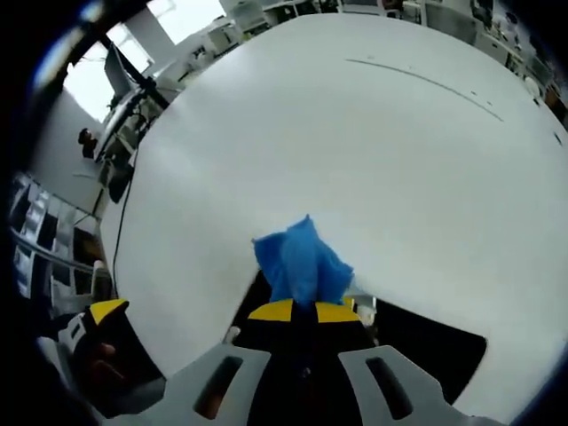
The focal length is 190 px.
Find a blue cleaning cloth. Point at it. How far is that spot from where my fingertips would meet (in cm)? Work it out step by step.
Where the fingertips would meet: pixel (310, 294), depth ≈ 12.8 cm
Blue cleaning cloth: pixel (304, 271), depth ≈ 11.4 cm
Forward = object depth − fingertip depth = 11.4 − 12.8 = -1.4 cm
Right of the fingertips ≈ -0.5 cm
Down from the fingertips ≈ -2.2 cm
Straight-line distance = √(forward² + right² + down²) = √((-1.4)² + (-0.5)² + (-2.2)²) = 2.7 cm
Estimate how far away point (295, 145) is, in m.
0.193
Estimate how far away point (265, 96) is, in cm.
24.5
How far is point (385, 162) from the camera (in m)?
0.160
